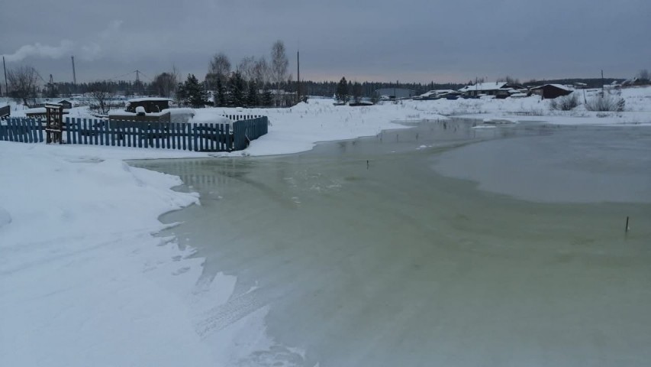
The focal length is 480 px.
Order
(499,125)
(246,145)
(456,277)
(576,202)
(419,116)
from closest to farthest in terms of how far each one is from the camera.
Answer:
(456,277)
(576,202)
(246,145)
(499,125)
(419,116)

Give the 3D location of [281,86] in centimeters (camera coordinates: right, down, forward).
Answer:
(-720, -1583, 7794)

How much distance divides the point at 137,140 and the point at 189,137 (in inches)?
81.9

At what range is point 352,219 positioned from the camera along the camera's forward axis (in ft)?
28.7

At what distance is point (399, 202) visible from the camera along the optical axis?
396 inches

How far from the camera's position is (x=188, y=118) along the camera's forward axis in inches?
866

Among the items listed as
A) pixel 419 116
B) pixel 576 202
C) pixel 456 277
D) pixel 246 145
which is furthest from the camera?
pixel 419 116

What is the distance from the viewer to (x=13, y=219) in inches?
262

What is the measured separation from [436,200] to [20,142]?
15.8 metres

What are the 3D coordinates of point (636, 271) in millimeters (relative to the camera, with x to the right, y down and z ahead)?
(4081, 1148, 6293)

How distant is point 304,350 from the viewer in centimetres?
429

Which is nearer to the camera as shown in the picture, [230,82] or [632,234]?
[632,234]

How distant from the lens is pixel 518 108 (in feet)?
227

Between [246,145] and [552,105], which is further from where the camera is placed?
[552,105]

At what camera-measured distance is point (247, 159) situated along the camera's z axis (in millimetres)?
16969

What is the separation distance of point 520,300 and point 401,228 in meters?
2.96

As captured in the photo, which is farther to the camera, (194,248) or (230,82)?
(230,82)

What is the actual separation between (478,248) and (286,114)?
3221 cm

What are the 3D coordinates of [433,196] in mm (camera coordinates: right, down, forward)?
(2387, 296, 10625)

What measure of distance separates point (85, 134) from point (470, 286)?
1757 centimetres

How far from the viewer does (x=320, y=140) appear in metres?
23.8

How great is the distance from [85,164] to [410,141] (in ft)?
54.3

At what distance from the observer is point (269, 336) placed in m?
4.50
